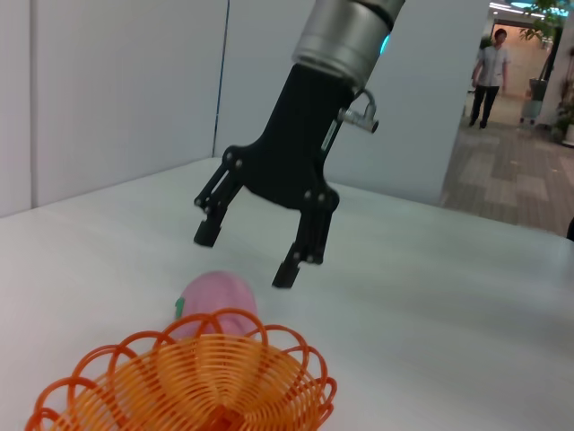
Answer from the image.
Q1. Estimate how far from the lens the peach at pixel column 213, row 301 is.
A1. The camera is 35.9 cm from the peach at pixel column 213, row 301.

Q2. How far is pixel column 130, row 285 away from pixel column 394, row 383?
A2. Roughly 22.2 cm.

Q3. Let me know the depth of pixel column 130, row 285.
A3. The camera is 45.1 cm from pixel column 130, row 285.

